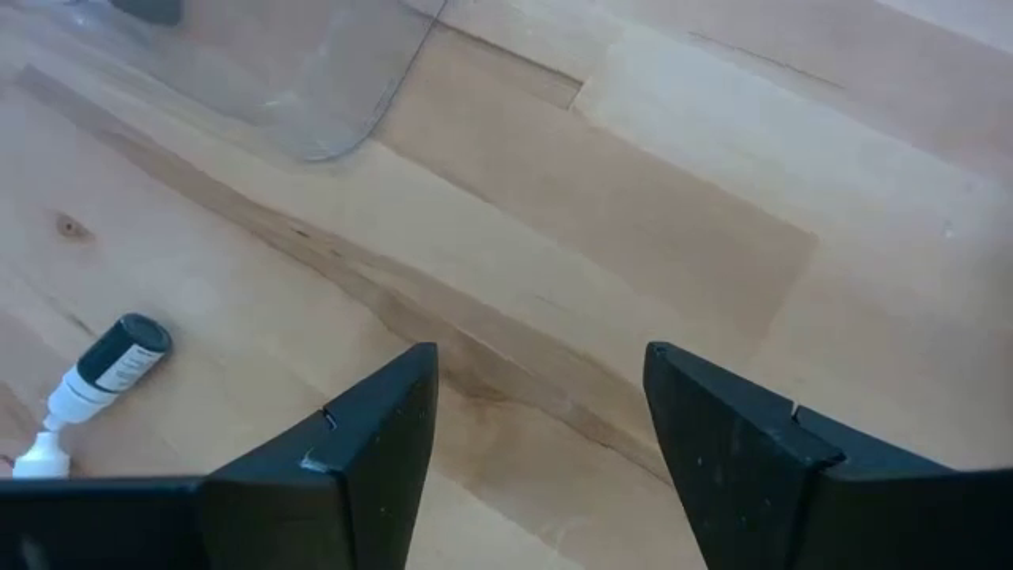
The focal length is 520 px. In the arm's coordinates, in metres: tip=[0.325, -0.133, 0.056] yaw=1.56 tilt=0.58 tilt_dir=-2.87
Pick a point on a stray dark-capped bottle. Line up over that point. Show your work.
Stray dark-capped bottle: at (98, 377)
Where the gripper would land: (572, 377)
Error right in the picture: about -0.161 m
Error up in the picture: about 0.000 m
Picture right, in the arm's axes = (cos(yaw), sin(yaw)) = (cos(1.56), sin(1.56)) = (0.011, 1.000)
Picture up, in the arm's axes = (-sin(yaw), cos(yaw)) = (-1.000, 0.011)
Move = error right * picture right + error up * picture up = -0.161 * (0.011, 1.000) + 0.000 * (-1.000, 0.011) = (-0.002, -0.161) m
New position = tip + move = (0.325, -0.133) + (-0.002, -0.161) = (0.323, -0.294) m
Length of the move = sqrt((-0.002)^2 + (-0.161)^2) = 0.161 m
Lined up already (within 0.02 m)? 0.161 >= 0.02, so no
